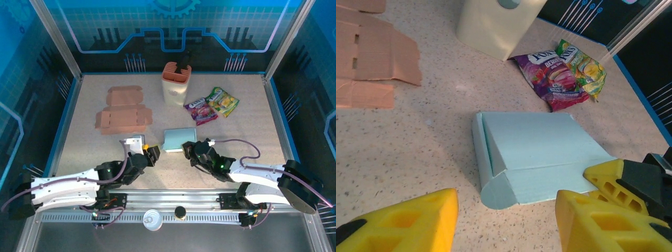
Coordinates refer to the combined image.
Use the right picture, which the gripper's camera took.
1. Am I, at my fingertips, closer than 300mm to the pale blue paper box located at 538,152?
Yes.
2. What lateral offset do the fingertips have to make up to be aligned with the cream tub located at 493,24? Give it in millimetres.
26mm left.
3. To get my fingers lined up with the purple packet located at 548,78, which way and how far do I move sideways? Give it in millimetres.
85mm right.
